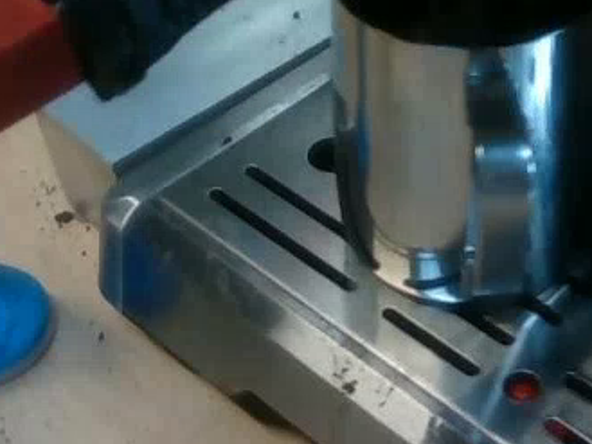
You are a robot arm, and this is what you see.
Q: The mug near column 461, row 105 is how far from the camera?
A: 0.286 meters from the camera.
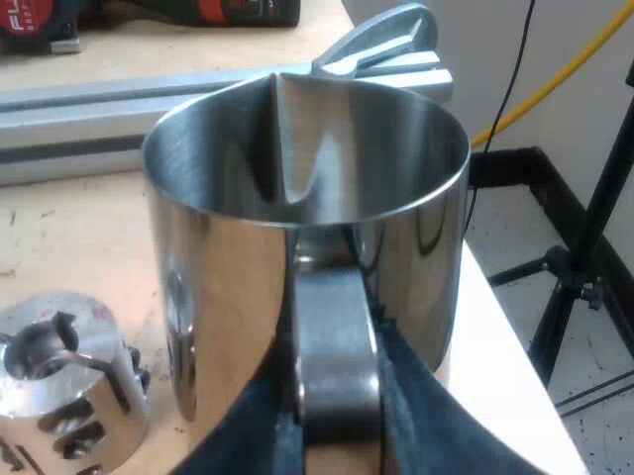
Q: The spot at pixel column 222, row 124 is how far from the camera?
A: 0.173 meters from the camera.
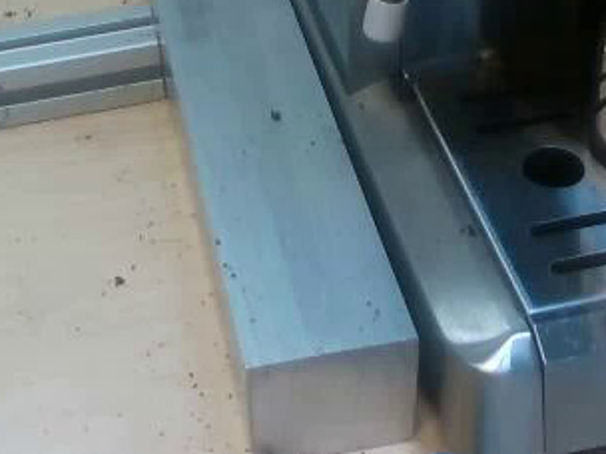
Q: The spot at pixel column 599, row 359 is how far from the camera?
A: 0.337 meters from the camera.
